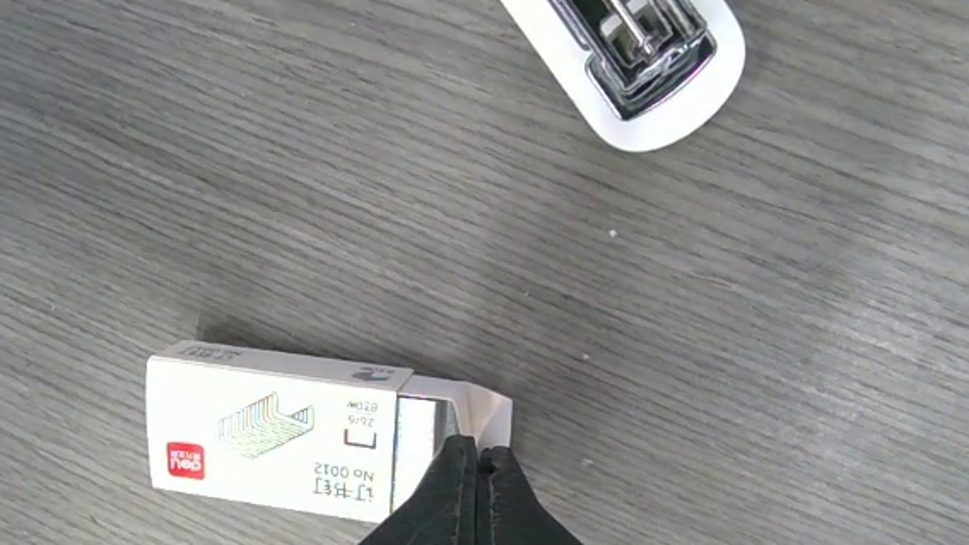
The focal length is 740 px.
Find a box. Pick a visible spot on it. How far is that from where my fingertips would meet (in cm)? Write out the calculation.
Where the fingertips would meet: pixel (477, 462), depth ≈ 14.9 cm
Box: pixel (305, 434), depth ≈ 15.4 cm
Forward = object depth - fingertip depth = 15.4 - 14.9 = 0.5 cm
Right of the fingertips ≈ -3.6 cm
Down from the fingertips ≈ -0.5 cm
Distance = √(forward² + right² + down²) = √(0.5² + (-3.6)² + (-0.5)²) = 3.7 cm
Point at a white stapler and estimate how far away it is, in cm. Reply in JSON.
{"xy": [631, 29], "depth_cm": 12.7}
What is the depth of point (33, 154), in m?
0.168
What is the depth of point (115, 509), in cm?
19.1
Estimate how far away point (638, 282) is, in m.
0.148
